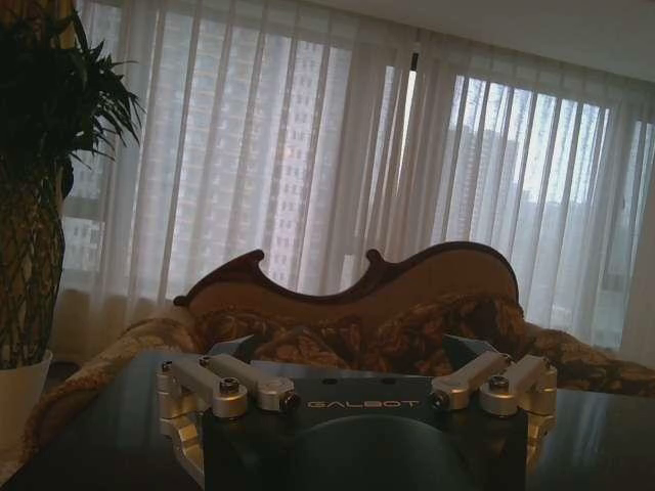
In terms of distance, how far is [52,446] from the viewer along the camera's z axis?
358mm

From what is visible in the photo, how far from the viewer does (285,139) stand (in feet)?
7.979

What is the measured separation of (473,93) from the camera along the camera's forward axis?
263.3cm

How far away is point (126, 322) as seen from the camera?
2.347 m

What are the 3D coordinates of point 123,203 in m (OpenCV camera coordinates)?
(-1.194, -0.275, 2.327)

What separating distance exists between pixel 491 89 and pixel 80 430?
2.894 meters

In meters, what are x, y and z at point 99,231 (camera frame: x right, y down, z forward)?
(-1.332, -0.109, 2.326)

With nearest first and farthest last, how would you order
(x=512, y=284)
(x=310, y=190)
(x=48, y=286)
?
(x=48, y=286) < (x=512, y=284) < (x=310, y=190)

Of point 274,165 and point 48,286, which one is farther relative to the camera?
point 274,165

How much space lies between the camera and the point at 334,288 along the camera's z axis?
253.3cm

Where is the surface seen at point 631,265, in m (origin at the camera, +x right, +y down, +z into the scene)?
(2.010, 0.100, 2.646)

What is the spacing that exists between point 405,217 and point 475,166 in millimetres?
591

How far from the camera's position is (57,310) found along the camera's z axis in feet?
7.595

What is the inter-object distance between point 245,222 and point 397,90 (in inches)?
49.85

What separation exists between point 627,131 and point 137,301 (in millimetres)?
3461

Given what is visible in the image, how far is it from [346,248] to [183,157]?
111.2 cm

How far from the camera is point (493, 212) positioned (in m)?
2.696

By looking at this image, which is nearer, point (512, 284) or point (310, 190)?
point (512, 284)

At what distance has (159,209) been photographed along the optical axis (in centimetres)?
234.9

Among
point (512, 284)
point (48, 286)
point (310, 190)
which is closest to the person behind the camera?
point (48, 286)

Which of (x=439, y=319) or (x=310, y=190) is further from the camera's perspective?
(x=310, y=190)

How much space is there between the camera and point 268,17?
2.367m

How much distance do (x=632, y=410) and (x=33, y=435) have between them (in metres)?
1.219
